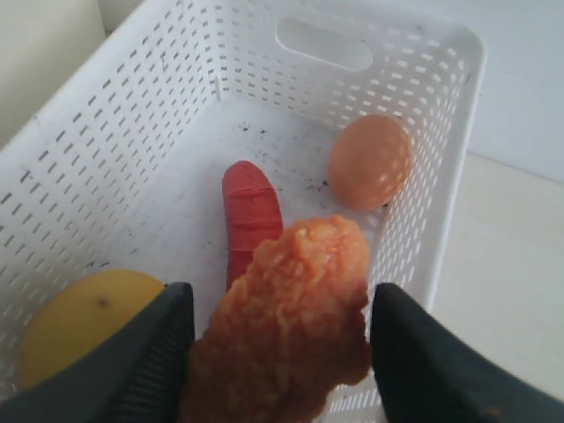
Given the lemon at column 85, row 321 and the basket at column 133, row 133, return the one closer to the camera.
the lemon
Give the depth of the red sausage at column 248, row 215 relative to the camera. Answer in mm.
209 millimeters
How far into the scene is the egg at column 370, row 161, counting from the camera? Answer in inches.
8.4 inches
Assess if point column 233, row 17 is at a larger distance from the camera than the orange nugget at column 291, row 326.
yes
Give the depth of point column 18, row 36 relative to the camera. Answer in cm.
19.6 centimeters
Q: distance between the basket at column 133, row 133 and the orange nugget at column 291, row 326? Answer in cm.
14.7 centimeters
